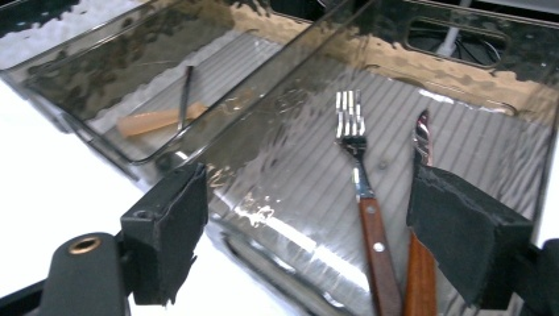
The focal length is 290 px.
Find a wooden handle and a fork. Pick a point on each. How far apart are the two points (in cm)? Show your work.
Wooden handle: at (418, 279), depth ≈ 16.1 cm
Fork: at (350, 129), depth ≈ 25.8 cm
Offset in the image plane ≈ 9.6 cm
Depth offset = 25.8 − 16.1 = 9.7 cm
Distance = √(offset in the image plane² + depth offset²) = √(9.6² + 9.7²) = 13.6 cm
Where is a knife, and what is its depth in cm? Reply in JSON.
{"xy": [419, 299], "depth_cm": 15.5}
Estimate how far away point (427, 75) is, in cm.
28.3
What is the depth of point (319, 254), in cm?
19.3
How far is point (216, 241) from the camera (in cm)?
18.0
